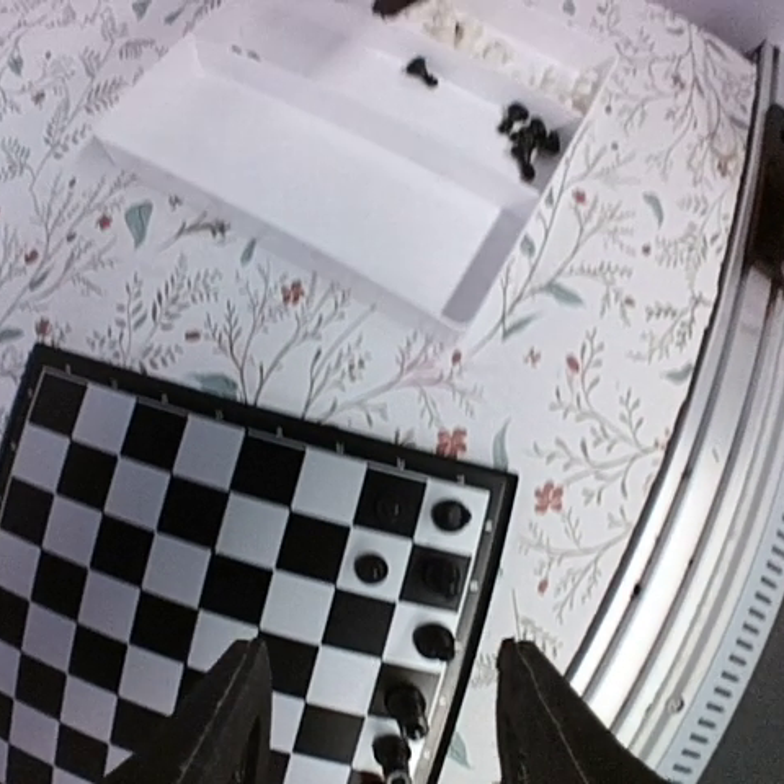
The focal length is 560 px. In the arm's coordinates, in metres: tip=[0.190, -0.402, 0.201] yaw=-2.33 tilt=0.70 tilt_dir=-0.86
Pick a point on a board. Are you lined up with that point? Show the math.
Board: at (167, 523)
Where the gripper would land if lowered straight down: (357, 580)
Gap right in the picture ≈ -0.098 m
Gap up in the picture ≈ 0.026 m
Picture right, in the arm's axes = (cos(yaw), sin(yaw)) = (cos(-2.33), sin(-2.33)) = (-0.688, -0.725)
Picture up, in the arm's axes = (-sin(yaw), cos(yaw)) = (0.725, -0.688)
Move = gap right · picture right + gap up · picture up = -0.098 · (-0.688, -0.725) + 0.026 · (0.725, -0.688) = (0.086, 0.053) m
Target = tip + move = (0.190, -0.402) + (0.086, 0.053) = (0.276, -0.349) m
Length of the move = √(0.086² + 0.053²) = 0.101 m
Lined up (within 0.02 m)? 0.101 ≥ 0.02, so no
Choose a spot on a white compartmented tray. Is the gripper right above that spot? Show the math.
White compartmented tray: at (283, 118)
Where the gripper would land if lowered straight down: (357, 580)
Gap right in the picture ≈ -0.051 m
Gap up in the picture ≈ 0.285 m
Picture right, in the arm's axes = (cos(yaw), sin(yaw)) = (cos(-2.33), sin(-2.33)) = (-0.688, -0.725)
Picture up, in the arm's axes = (-sin(yaw), cos(yaw)) = (0.725, -0.688)
Move = gap right · picture right + gap up · picture up = -0.051 · (-0.688, -0.725) + 0.285 · (0.725, -0.688) = (0.242, -0.159) m
Target = tip + move = (0.190, -0.402) + (0.242, -0.159) = (0.432, -0.561) m
Length of the move = √(0.242² + (-0.159)²) = 0.290 m
Lined up (within 0.02 m)? 0.290 ≥ 0.02, so no
